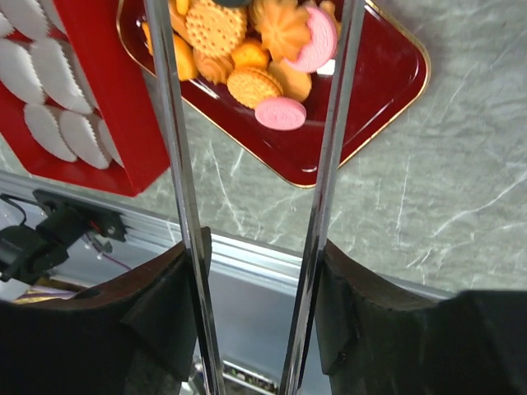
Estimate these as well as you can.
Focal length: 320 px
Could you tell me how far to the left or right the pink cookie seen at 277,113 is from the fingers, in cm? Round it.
From here, 1 cm right.

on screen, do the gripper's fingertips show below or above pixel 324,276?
In the picture, the gripper's fingertips are above pixel 324,276.

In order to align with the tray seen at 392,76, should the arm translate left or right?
I'm going with right.

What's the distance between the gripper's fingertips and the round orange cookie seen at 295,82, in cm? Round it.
Around 16 cm, I'd say.

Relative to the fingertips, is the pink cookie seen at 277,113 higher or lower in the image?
The pink cookie seen at 277,113 is higher in the image.

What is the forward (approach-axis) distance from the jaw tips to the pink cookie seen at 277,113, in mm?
That'd be 152 mm.

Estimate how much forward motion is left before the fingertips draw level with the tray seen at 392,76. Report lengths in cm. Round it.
15 cm along the approach axis.

